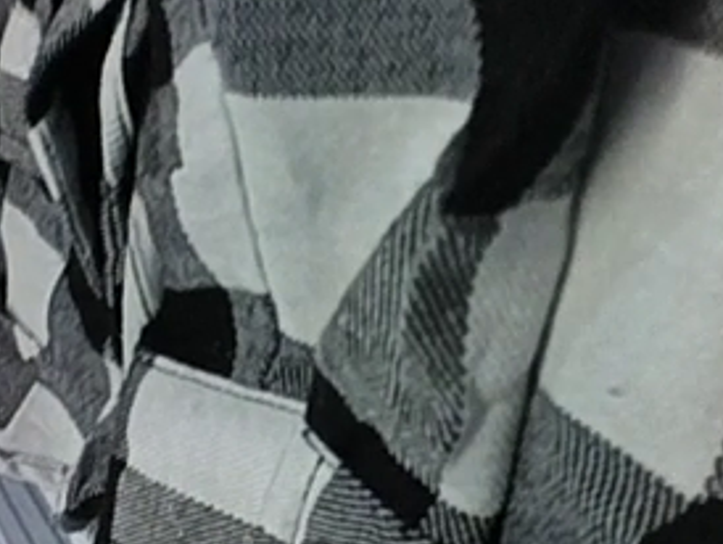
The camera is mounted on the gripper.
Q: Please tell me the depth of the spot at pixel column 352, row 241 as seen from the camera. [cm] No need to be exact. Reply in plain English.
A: The spot at pixel column 352, row 241 sits 12 cm from the camera.
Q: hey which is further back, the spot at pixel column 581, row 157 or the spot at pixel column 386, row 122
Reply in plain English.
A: Comparing the spot at pixel column 581, row 157 with the spot at pixel column 386, row 122, the object at greater depth is the spot at pixel column 386, row 122.
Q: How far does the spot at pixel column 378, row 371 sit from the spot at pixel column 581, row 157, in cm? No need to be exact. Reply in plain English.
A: The estimated distance from the spot at pixel column 378, row 371 to the spot at pixel column 581, row 157 is 3 cm.
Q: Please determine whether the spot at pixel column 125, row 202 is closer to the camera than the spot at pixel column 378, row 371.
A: no
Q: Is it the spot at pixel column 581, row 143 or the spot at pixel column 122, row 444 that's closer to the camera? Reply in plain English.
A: Weighing the spot at pixel column 581, row 143 against the spot at pixel column 122, row 444 for camera distance, the nearer is the spot at pixel column 581, row 143.
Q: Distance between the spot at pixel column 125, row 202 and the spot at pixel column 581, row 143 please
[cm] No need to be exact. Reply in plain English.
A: The segment joining the spot at pixel column 125, row 202 and the spot at pixel column 581, row 143 has a length of 10 cm.
